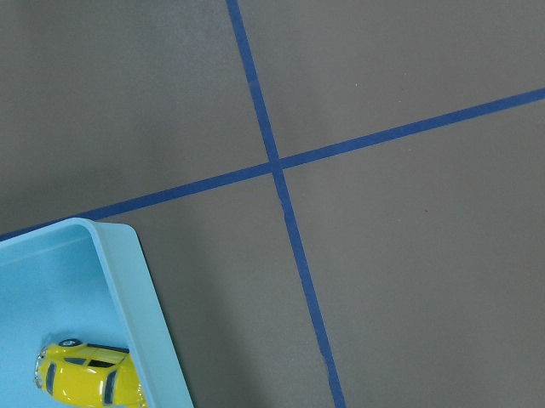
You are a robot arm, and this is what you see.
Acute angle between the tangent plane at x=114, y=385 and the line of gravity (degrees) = 76°
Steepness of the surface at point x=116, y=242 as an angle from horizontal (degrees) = 84°
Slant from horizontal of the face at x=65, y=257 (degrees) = 2°
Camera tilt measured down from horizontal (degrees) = 88°
